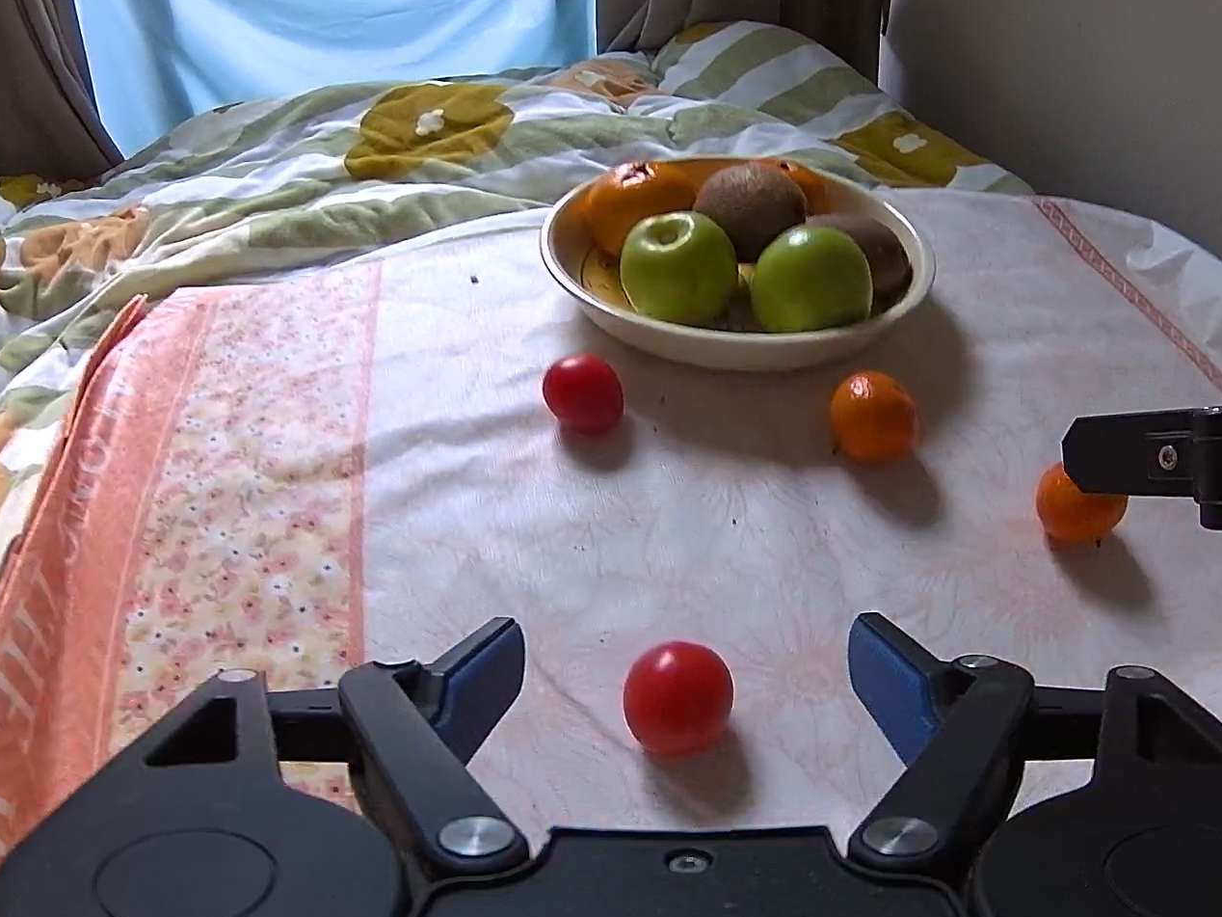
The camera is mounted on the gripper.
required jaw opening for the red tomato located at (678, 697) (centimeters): 3.2
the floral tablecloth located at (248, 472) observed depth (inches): 10.9
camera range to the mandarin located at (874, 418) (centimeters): 27.4
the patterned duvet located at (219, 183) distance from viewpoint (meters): 0.858
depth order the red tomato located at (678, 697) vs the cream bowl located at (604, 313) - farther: cream bowl
